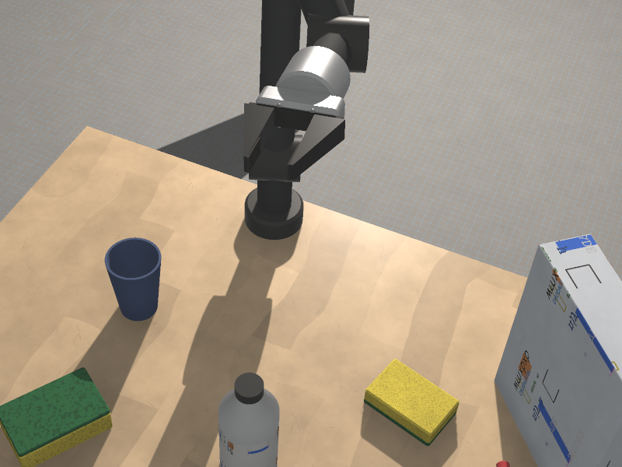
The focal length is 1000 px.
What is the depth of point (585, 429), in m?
1.01
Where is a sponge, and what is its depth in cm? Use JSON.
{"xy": [411, 402], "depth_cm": 116.7}
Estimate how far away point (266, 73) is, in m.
1.22
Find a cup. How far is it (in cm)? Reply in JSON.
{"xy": [134, 264], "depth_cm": 125.3}
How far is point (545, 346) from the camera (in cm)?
106.9
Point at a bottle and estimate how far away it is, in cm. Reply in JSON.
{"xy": [249, 425], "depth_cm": 102.3}
